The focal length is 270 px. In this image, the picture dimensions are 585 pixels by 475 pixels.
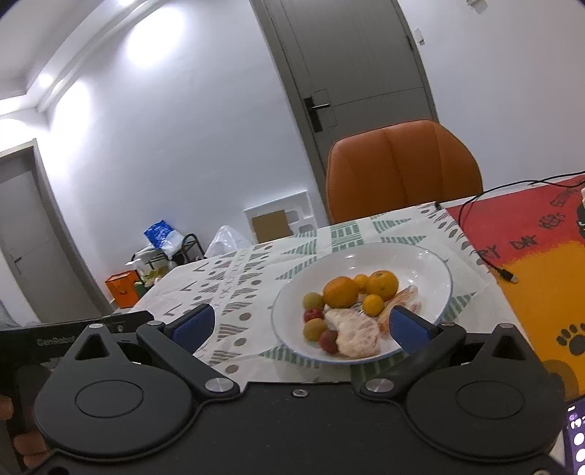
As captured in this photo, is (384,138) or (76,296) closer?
(384,138)

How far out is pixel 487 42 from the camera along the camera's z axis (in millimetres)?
622

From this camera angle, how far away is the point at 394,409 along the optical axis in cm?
4.8

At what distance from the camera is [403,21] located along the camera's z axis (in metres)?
1.212

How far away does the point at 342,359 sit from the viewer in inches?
8.91

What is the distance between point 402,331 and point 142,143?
219.6cm

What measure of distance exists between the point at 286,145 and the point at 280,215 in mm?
464

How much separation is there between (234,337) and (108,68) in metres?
2.429

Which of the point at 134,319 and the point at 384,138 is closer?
the point at 134,319

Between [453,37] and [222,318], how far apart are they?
140.1 centimetres

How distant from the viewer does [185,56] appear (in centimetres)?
144.1

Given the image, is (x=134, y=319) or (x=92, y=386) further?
(x=134, y=319)

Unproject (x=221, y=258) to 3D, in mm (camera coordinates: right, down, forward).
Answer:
(-188, 40, 625)

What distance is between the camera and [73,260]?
2.038 metres

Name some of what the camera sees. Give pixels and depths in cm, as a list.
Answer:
- orange chair [402, 164]: 76.4 cm
- small red fruit [329, 338]: 25.8 cm
- white plate [421, 256]: 31.5 cm

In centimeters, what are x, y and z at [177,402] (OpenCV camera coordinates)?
(-2.6, 3.4, 4.6)

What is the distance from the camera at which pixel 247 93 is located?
60.70 inches

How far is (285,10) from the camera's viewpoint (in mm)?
1272
